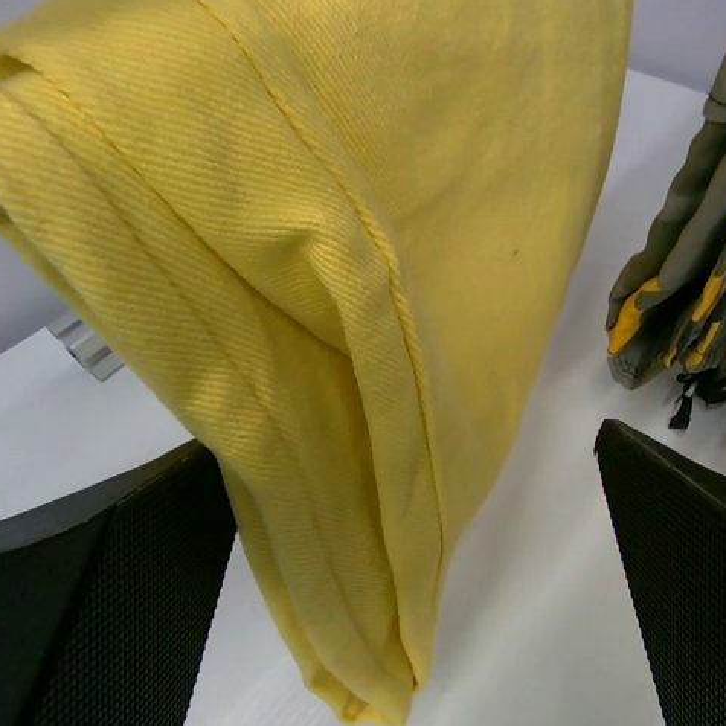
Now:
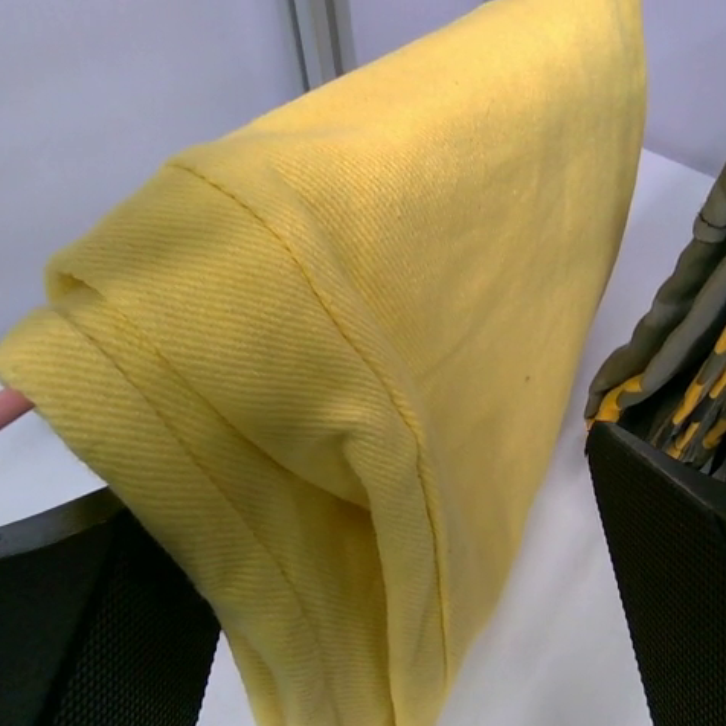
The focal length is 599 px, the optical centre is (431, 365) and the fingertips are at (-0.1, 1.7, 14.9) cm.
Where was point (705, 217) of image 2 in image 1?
[715, 96]
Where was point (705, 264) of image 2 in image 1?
[717, 149]
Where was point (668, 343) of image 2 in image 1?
[683, 237]
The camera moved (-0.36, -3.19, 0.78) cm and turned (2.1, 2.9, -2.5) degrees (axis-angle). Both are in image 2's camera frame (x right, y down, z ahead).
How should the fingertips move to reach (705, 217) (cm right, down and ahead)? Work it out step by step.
Same point in image 1: (715, 96)
Lens distortion: small
Without the rotation = (715, 96) rotated by (-2.1, -2.9, 2.5) degrees = (685, 139)
Parallax in y = 139 − 217 = -78 px
Pixels from centre = 139 − 365 = -226 px
Depth = (focal length × move down − pixels from centre × move ahead) / parallax = (599 × (-3.19) − (-226) × 0.78) / (-78) = (-1910.81 − (-176.28)) / (-78) = -1734.53 / (-78) = 22.2 cm
Right of the camera ≈ 10.3 cm
Down from the camera ≈ -5.6 cm
From the fingertips = (right, down, depth) − fingertips = (10.3, -5.6, 22.2) − (-0.1, 1.7, 14.9) = (10.4, -7.3, 7.3) cm
Between the fingers? no
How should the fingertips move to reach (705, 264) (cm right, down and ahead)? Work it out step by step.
Same point in image 1: (717, 149)
Lens distortion: small
Without the rotation = (717, 149) rotated by (-2.1, -2.9, 2.5) degrees = (686, 190)
Parallax in y = 190 − 264 = -74 px
Pixels from centre = 190 − 365 = -175 px
Depth = (focal length × move down − pixels from centre × move ahead) / parallax = (599 × (-3.19) − (-175) × 0.78) / (-74) = (-1910.81 − (-136.5)) / (-74) = -1774.31 / (-74) = 24.0 cm
Right of the camera = (x − centre x) × depth / focal length = (705 − 431) × 24.0 / 599 = 11.0 cm
Down from the camera = (y − centre y) × depth / focal length = (264 − 365) × 24.0 / 599 = -4.0 cm
From the fingertips = (right, down, depth) − fingertips = (11.0, -4.0, 24.0) − (-0.1, 1.7, 14.9) = (11.1, -5.7, 9.1) cm
Between the fingers? no
